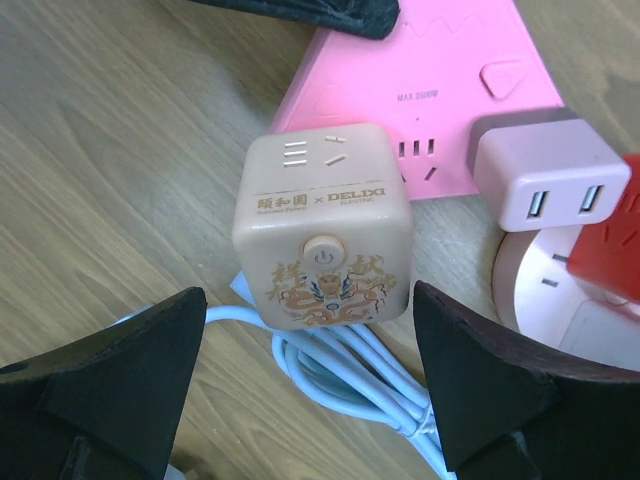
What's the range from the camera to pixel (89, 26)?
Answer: approx. 209 millimeters
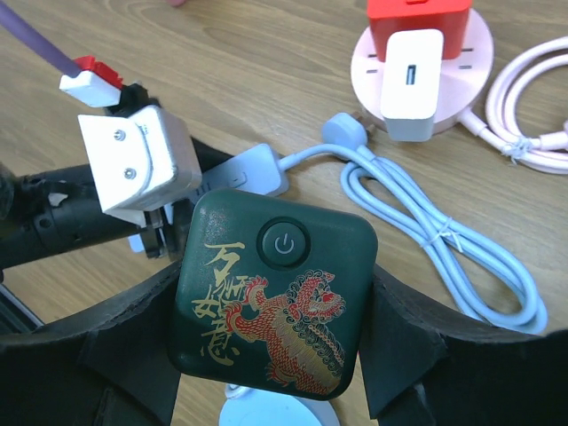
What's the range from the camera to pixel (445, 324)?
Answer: approx. 74 millimeters
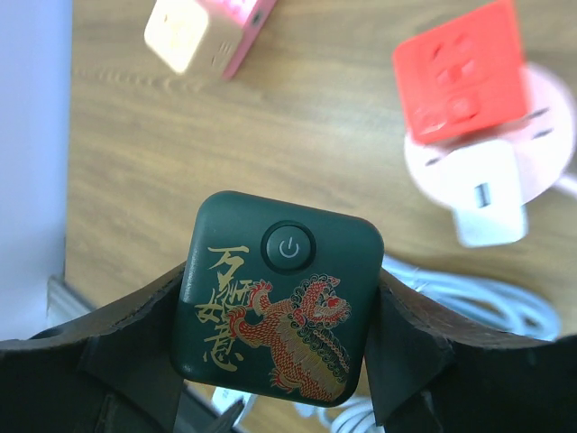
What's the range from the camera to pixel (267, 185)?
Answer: approx. 378 millimeters
